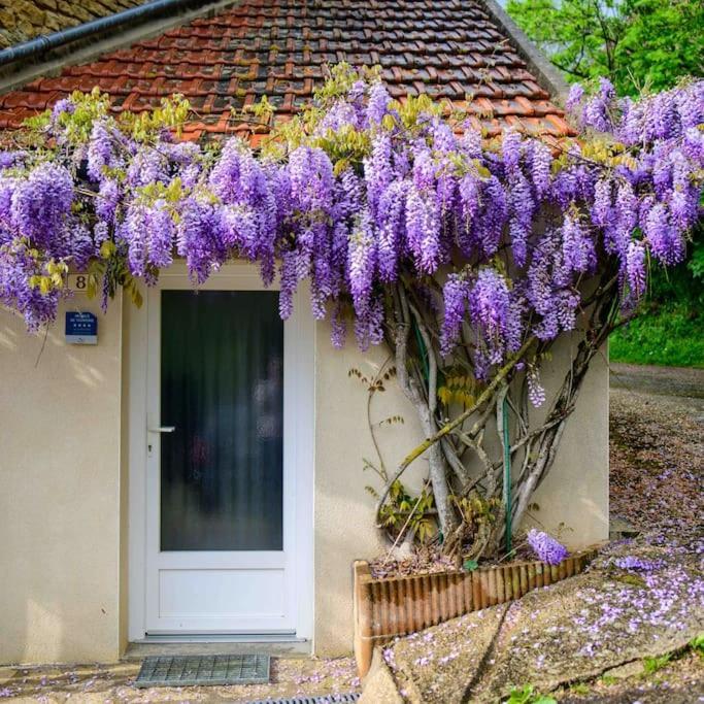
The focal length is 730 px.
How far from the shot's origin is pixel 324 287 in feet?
11.7

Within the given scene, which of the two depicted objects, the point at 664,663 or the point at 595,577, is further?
the point at 595,577

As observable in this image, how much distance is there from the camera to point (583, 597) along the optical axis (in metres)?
3.51

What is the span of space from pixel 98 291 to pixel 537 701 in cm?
286

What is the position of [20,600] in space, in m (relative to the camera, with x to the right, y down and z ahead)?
(-1.77, 1.33, 3.89)

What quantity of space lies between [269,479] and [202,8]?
12.0 feet

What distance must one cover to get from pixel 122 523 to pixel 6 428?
0.80 m

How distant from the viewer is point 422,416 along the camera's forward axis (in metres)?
3.80

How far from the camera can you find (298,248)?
3551 mm

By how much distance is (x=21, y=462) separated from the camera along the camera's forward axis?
3898 mm

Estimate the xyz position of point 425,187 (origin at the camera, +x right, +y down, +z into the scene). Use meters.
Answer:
(0.34, -0.77, 3.41)

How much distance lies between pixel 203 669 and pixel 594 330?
8.91ft

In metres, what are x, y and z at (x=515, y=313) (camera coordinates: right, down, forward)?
(0.81, -0.19, 3.62)

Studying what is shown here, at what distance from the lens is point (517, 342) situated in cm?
366

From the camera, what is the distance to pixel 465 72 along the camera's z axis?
4.79 m

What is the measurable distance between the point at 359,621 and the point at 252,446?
115 cm

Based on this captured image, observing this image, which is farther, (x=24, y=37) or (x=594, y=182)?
(x=24, y=37)

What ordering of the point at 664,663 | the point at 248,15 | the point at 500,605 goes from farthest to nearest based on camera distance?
the point at 248,15
the point at 500,605
the point at 664,663

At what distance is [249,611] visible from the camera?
410 cm

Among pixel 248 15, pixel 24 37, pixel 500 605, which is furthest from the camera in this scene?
pixel 248 15

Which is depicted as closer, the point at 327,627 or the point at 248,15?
the point at 327,627

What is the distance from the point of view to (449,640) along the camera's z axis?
339 cm

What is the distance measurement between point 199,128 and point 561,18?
11.1 metres
